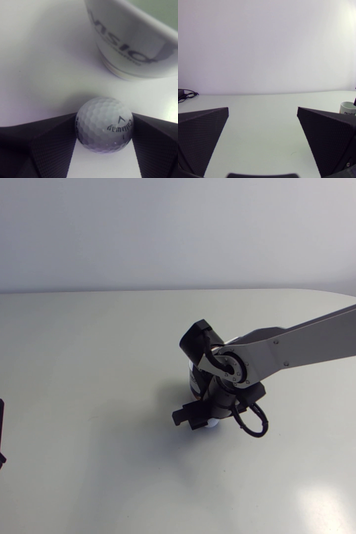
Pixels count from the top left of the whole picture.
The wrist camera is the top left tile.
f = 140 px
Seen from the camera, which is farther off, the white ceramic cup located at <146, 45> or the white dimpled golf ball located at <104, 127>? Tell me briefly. My answer is the white dimpled golf ball.
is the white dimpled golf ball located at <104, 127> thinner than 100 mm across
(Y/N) Y
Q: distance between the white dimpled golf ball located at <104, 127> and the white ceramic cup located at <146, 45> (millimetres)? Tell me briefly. Close to 81 mm.
